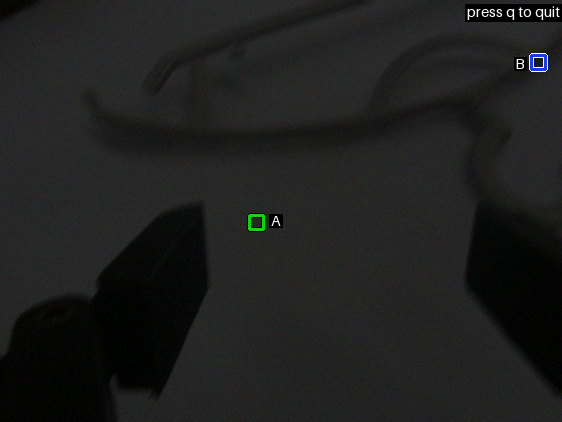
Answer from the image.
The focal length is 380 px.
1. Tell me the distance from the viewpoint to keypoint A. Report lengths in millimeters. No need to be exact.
approx. 201 millimetres
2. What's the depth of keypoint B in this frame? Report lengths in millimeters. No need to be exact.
approx. 245 millimetres
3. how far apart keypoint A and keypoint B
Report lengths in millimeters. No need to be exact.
approx. 217 millimetres
